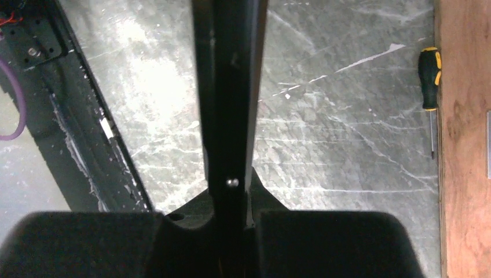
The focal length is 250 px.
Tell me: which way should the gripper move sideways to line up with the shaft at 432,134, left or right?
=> right
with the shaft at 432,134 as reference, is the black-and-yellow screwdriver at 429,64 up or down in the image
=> up
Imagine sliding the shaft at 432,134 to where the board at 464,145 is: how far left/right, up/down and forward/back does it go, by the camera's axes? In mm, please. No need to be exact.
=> right 39 mm, down 16 mm, back 10 mm
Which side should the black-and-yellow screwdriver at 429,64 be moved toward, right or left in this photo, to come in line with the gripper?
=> left
